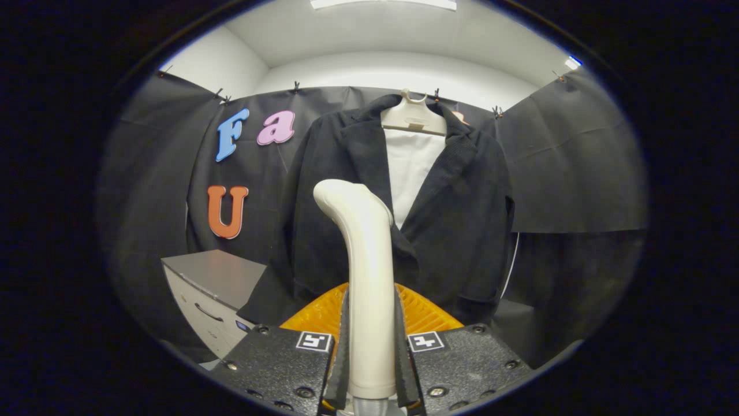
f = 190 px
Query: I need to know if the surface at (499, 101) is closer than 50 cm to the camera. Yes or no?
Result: no
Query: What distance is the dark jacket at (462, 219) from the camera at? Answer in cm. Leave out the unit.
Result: 27.4
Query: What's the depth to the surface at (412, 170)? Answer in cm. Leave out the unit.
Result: 30.4
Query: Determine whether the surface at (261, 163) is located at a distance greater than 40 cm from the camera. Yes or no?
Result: yes
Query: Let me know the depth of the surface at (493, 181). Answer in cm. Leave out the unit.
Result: 29.0
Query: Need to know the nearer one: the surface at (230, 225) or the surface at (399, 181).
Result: surface at (399, 181)
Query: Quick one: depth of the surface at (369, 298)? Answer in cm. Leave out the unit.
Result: 9.6
